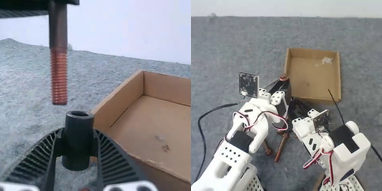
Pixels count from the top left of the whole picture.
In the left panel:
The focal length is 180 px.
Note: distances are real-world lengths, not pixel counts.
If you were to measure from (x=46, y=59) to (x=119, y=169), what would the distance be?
1.376ft

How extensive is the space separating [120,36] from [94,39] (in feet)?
0.250

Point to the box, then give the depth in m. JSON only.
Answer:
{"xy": [164, 123], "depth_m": 0.222}

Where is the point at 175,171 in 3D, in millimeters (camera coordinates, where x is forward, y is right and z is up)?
(165, 72, -69)

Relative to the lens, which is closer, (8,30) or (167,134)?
(167,134)

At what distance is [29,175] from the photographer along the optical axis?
7.9 centimetres

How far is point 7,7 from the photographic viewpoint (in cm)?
8.3

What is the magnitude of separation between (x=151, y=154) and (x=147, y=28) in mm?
304

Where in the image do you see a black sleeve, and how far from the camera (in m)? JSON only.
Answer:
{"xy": [78, 137], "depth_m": 0.111}

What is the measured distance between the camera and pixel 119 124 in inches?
8.73

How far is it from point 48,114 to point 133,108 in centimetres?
12.0

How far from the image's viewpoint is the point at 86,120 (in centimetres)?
11.2

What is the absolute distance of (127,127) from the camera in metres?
0.217

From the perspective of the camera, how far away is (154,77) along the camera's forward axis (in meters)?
0.260

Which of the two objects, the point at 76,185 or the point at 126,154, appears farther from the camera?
the point at 76,185

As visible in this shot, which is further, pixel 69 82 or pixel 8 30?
pixel 8 30

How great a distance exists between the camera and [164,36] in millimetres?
390

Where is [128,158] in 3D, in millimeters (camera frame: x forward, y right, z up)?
(92, 17, -32)

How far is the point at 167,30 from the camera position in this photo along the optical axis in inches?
15.05
